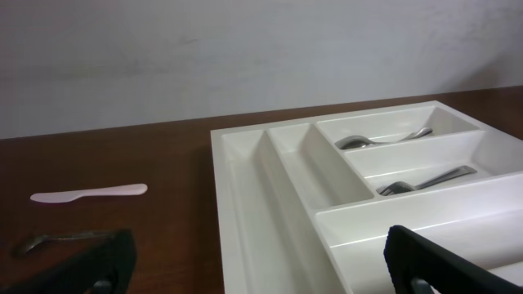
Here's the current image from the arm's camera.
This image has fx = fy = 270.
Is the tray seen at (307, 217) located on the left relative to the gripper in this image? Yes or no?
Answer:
no
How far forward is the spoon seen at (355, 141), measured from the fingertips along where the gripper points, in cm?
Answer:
35.1 cm
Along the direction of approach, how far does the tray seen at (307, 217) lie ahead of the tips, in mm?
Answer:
138 mm
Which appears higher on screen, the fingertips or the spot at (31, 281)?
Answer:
the fingertips
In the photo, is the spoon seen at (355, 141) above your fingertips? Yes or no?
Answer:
yes
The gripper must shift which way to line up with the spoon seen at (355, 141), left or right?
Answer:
right
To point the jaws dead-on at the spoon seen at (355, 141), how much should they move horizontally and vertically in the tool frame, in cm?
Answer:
right: 16.1 cm, down: 12.3 cm
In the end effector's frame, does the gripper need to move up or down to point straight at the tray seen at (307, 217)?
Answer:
down
